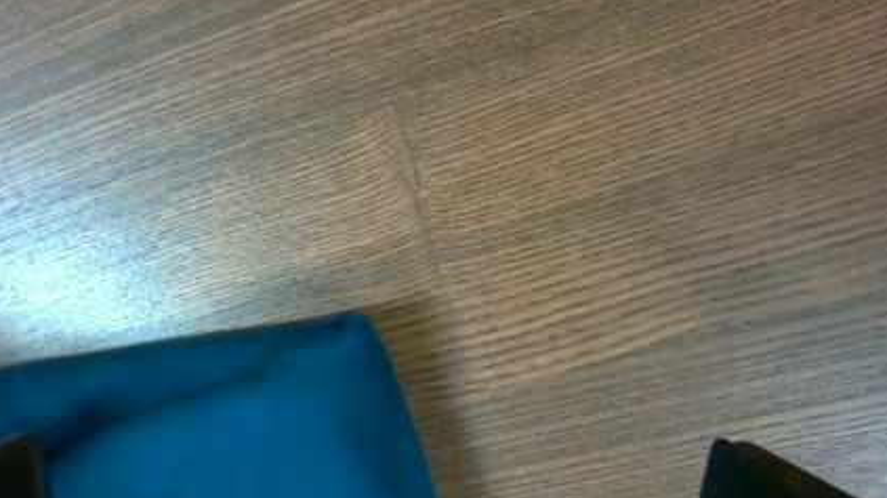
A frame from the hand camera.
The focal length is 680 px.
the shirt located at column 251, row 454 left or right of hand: left
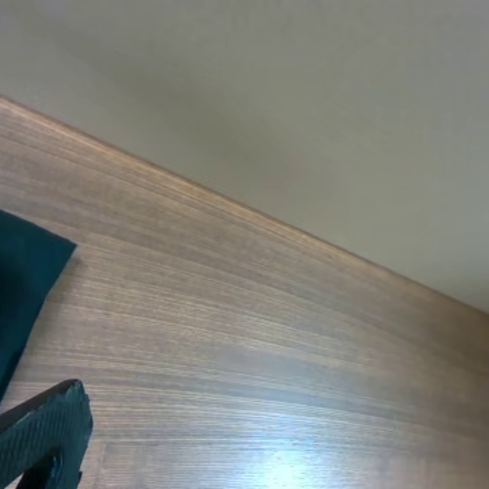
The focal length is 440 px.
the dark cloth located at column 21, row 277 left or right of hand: left
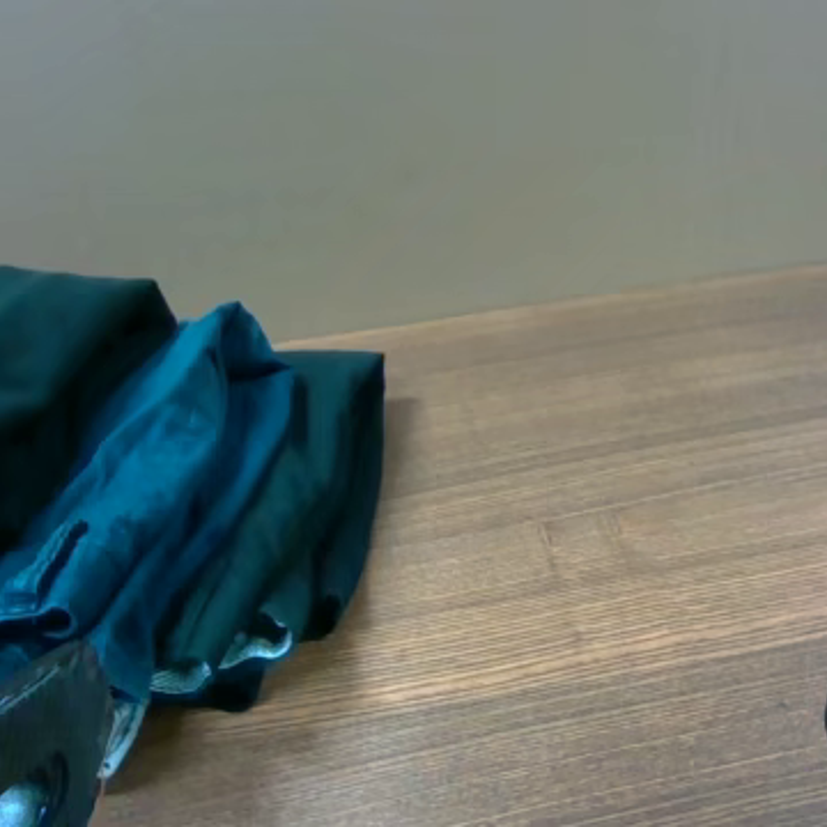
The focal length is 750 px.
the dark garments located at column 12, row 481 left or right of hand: left
